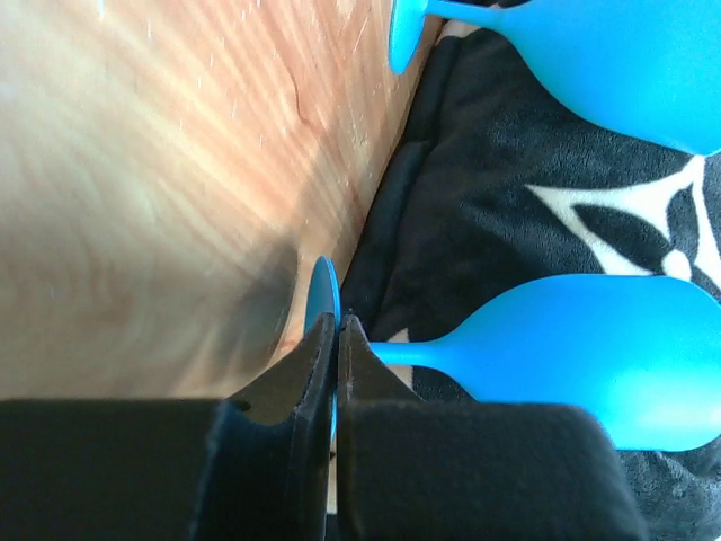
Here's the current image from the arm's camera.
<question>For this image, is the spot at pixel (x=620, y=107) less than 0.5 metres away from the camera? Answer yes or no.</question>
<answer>yes</answer>
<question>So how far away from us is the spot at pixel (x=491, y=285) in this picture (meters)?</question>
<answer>0.249 metres</answer>
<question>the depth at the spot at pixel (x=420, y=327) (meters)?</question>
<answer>0.259 metres</answer>
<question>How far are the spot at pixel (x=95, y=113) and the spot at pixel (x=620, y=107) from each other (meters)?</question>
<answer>0.222 metres</answer>
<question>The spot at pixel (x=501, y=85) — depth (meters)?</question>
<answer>0.278 metres</answer>
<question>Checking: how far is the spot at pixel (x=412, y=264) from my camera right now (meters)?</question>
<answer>0.276 metres</answer>
